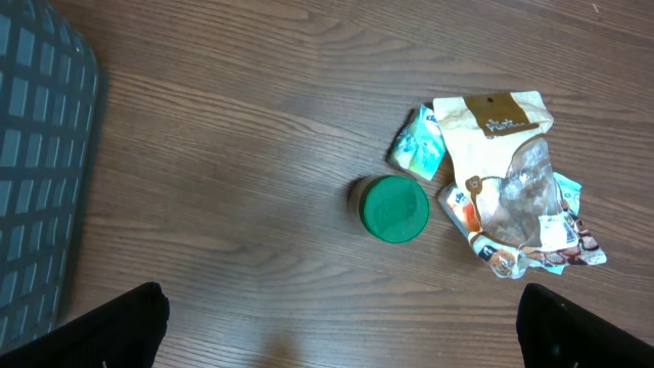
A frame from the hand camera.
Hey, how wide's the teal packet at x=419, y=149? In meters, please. 0.053 meters
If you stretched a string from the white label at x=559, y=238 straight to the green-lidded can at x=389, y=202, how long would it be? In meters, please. 0.203 meters
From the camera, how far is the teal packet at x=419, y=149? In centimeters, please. 37.3 centimeters
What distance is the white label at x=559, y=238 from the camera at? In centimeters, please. 35.9 centimeters
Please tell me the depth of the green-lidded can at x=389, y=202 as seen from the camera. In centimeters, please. 31.5 centimeters
